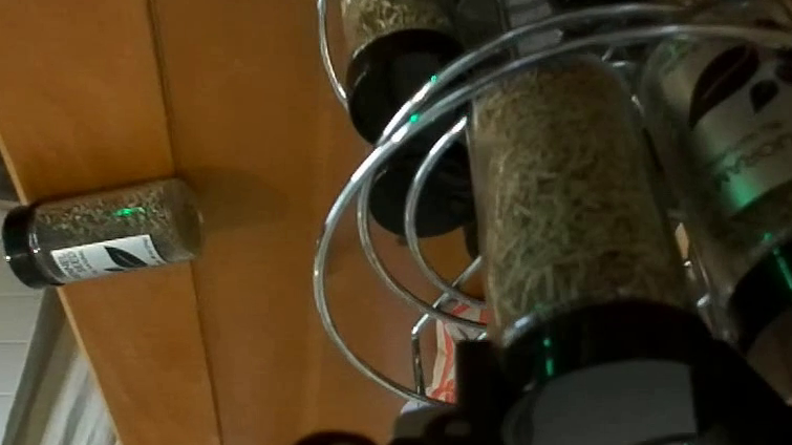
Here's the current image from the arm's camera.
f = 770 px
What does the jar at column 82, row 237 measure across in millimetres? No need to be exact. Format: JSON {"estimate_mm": 44}
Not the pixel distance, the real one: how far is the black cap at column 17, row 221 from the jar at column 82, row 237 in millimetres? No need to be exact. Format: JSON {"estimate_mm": 38}
